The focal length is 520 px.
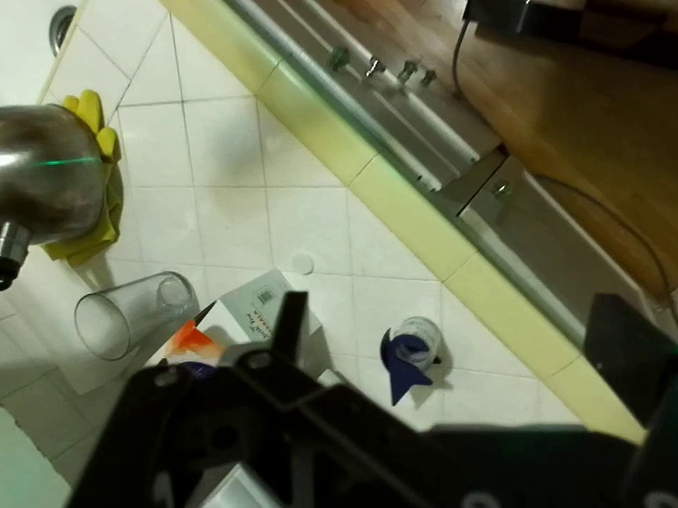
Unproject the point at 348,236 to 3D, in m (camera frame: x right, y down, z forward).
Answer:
(0.011, -0.021, 0.614)

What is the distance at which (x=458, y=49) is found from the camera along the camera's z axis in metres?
1.375

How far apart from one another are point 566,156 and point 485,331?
939 millimetres

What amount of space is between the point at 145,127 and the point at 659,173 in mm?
1205

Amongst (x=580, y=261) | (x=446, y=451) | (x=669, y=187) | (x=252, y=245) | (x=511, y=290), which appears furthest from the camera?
(x=669, y=187)

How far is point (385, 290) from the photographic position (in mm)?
616

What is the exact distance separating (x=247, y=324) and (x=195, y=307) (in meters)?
0.209

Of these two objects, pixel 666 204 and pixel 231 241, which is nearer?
pixel 231 241

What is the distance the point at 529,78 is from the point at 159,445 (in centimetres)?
142.8

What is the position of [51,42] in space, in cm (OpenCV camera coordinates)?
(-41.0, -30.3, 74.9)

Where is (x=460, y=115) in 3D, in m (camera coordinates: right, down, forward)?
(0.286, -0.328, 1.222)

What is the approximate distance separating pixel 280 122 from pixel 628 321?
1.697 ft

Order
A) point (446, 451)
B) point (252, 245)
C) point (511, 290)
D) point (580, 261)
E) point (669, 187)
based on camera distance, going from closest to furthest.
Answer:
point (446, 451) → point (511, 290) → point (252, 245) → point (580, 261) → point (669, 187)

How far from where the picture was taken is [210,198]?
0.677 m

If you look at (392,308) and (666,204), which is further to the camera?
(666,204)

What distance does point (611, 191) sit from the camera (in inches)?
52.27

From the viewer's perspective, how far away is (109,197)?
73.8 cm

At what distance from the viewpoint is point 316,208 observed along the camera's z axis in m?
0.619

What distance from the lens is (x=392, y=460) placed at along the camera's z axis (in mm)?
79

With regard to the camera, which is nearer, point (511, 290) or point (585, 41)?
point (511, 290)

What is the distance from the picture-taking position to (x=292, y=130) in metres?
0.597

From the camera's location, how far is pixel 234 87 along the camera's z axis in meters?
0.615

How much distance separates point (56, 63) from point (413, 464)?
2.643 ft
